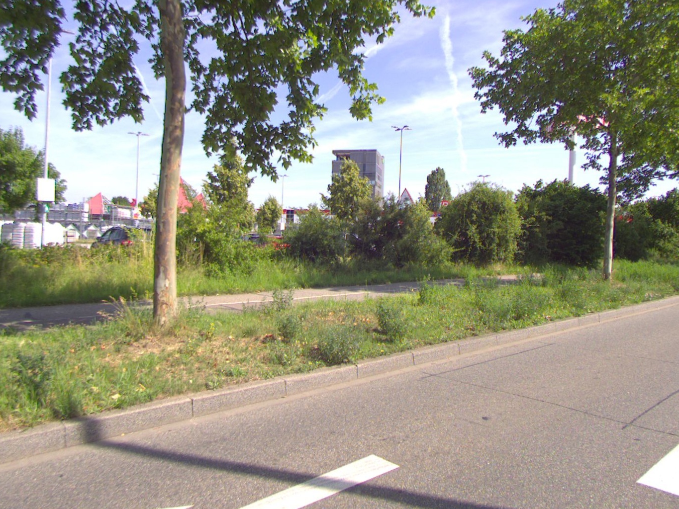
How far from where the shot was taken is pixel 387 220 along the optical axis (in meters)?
19.8

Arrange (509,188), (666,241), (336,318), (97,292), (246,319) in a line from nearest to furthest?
(246,319), (336,318), (97,292), (509,188), (666,241)

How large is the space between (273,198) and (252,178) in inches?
1149

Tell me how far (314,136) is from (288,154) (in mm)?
960

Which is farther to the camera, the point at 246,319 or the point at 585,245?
the point at 585,245

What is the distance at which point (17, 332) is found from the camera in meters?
7.36

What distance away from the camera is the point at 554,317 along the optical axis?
361 inches

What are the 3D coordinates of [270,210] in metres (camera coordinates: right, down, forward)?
(-7.26, -4.46, 51.69)

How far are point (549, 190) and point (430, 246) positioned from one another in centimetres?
1304

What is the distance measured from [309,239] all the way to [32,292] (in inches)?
354

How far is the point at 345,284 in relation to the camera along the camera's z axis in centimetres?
1635

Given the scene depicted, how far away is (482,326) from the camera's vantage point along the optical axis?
784cm

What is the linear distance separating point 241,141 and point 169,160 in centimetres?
279

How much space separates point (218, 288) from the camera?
13.3m

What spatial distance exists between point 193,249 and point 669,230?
44.9 meters

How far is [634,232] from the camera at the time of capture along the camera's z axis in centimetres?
3609

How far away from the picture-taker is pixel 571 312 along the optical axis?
31.7 feet

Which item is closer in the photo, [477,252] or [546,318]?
[546,318]

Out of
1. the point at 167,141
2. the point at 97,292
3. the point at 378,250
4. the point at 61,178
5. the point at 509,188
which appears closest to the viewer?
the point at 167,141

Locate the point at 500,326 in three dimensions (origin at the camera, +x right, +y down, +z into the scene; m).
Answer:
(2.55, 1.10, 7.96)

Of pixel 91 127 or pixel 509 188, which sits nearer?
pixel 91 127

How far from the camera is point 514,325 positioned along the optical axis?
8.25 m

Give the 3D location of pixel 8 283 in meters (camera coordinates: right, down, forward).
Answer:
(-7.41, 0.61, 10.82)
